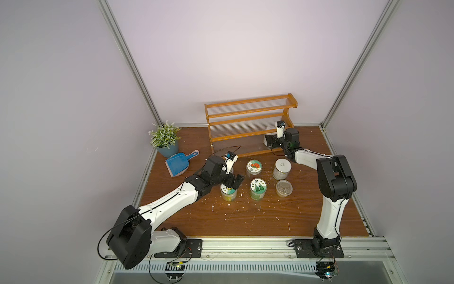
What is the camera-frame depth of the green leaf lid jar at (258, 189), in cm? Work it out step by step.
Real size ≈ 11.2 cm
Opposite edges: (258, 178), (258, 200)
Apparent size = 200 - 178 = 22 px
Focal length ≈ 170 px
Depth = focal length · real size / apparent size = 170 · 11.2 / 22 = 86.5 cm
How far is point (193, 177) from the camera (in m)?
0.62
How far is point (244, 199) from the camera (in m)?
0.90
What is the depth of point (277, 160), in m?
0.93
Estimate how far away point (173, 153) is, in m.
1.05
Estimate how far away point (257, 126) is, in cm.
101.3
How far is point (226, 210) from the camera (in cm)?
86.1
